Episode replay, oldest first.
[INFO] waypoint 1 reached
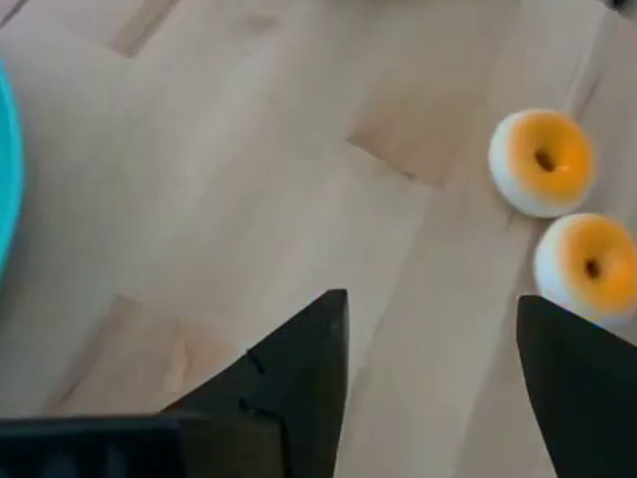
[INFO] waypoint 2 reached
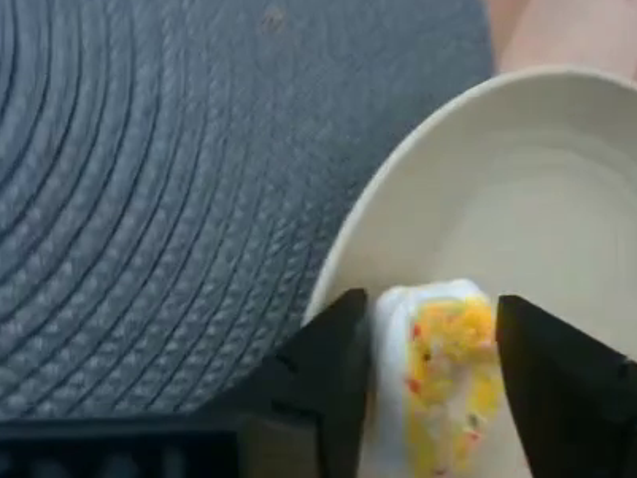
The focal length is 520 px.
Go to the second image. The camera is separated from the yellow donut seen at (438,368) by four inches.
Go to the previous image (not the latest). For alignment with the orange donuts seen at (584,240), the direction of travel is right.
